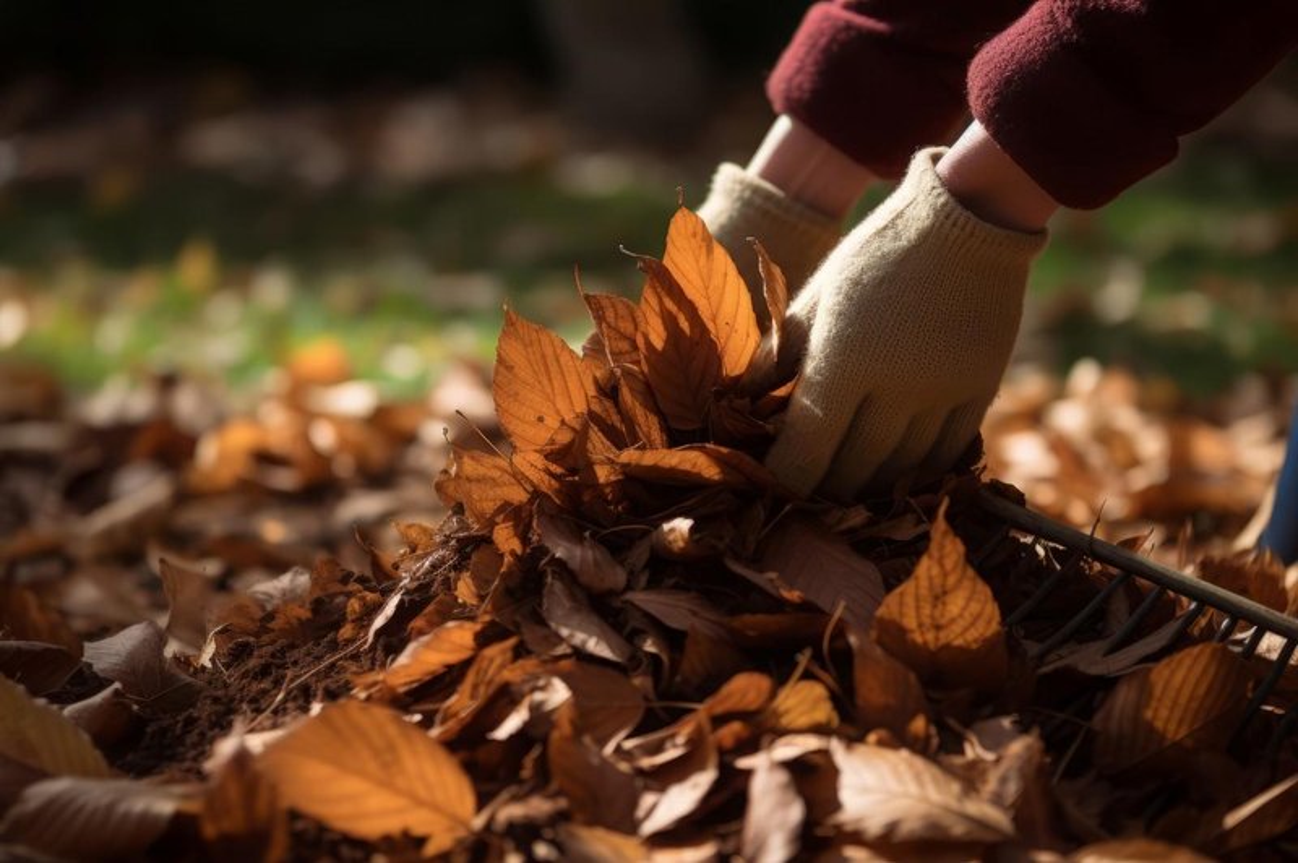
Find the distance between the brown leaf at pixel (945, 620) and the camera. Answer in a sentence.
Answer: The depth of the brown leaf at pixel (945, 620) is 97.5 cm.
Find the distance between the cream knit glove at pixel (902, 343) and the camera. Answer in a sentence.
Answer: The depth of the cream knit glove at pixel (902, 343) is 104.5 cm.
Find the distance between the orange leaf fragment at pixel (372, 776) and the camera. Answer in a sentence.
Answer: The depth of the orange leaf fragment at pixel (372, 776) is 91.9 cm.
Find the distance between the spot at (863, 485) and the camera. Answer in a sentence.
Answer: The depth of the spot at (863, 485) is 108.6 cm.
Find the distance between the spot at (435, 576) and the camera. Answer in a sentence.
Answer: The depth of the spot at (435, 576) is 106.1 cm.
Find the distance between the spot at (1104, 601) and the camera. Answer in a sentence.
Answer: The depth of the spot at (1104, 601) is 106.8 cm.
